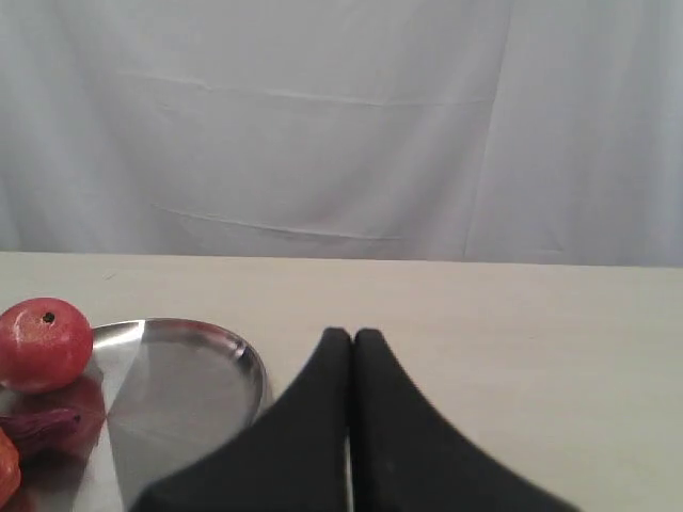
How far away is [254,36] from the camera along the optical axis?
0.840m

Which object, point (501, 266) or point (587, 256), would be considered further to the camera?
point (587, 256)

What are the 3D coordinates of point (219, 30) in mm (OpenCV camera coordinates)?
(-191, -323, 836)

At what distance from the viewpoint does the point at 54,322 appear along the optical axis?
44.6cm

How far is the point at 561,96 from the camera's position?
2.769ft

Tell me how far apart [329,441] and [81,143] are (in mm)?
948

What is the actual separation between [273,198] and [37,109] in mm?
401

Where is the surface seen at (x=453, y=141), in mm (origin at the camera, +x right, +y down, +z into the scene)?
(191, -158, 890)

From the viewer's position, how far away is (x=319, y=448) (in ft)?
0.225

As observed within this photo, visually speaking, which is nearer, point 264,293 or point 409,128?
point 264,293

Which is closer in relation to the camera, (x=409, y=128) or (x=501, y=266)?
(x=501, y=266)

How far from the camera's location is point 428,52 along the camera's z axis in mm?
841

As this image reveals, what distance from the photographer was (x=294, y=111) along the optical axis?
0.883 meters

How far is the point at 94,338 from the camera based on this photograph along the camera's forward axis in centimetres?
53.0

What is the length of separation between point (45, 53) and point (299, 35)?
0.402 m

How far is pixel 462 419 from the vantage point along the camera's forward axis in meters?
0.425

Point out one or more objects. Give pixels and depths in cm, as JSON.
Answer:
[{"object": "apple", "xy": [44, 344], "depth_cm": 43.3}, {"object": "plate", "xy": [180, 373], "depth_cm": 48.3}]

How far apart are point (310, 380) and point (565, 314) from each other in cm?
55.1
